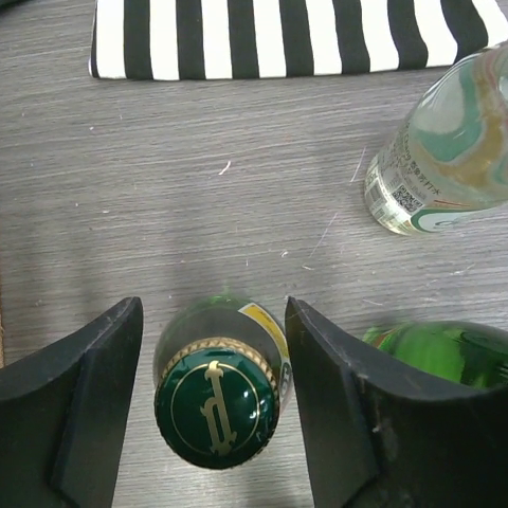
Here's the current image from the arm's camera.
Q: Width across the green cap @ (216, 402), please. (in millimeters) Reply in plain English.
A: The width across the green cap @ (216, 402) works out to 30 mm.
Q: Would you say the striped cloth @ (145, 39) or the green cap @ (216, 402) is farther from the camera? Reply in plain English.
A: For the striped cloth @ (145, 39) versus the green cap @ (216, 402), the deeper object is the striped cloth.
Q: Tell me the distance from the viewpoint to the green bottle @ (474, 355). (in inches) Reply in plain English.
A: The estimated depth of the green bottle @ (474, 355) from the camera is 6.6 in.
